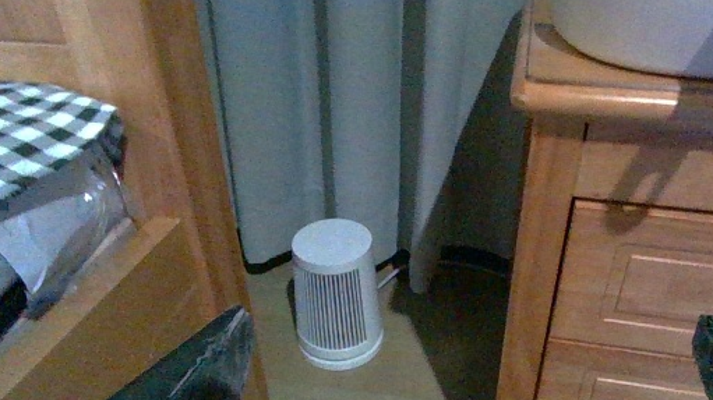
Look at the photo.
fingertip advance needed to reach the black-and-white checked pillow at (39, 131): 22.6 centimetres
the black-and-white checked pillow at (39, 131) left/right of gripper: left
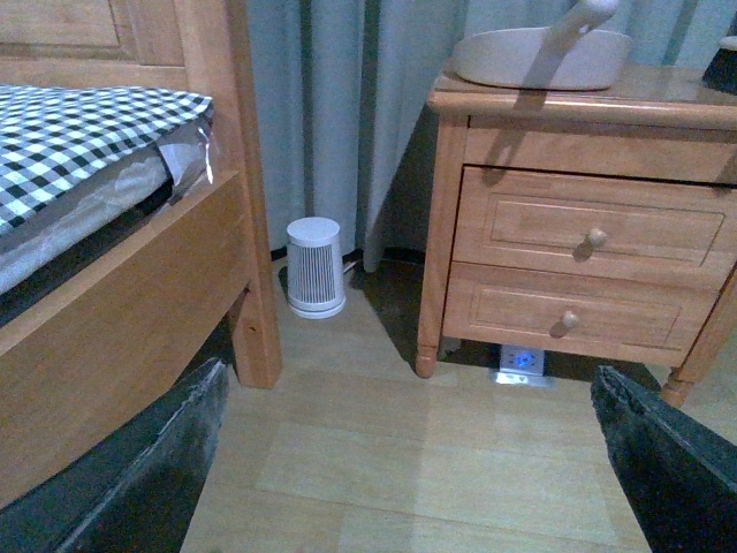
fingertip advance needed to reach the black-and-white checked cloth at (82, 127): 30.6 centimetres
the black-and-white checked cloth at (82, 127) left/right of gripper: left
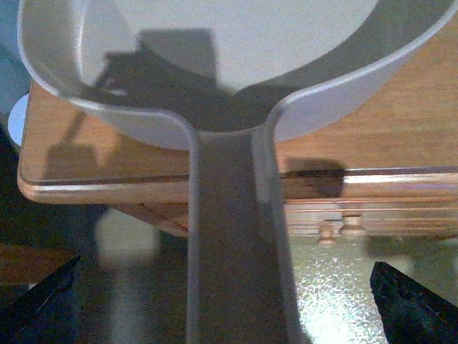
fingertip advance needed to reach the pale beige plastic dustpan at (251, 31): 14.9 centimetres
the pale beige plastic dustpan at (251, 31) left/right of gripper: right
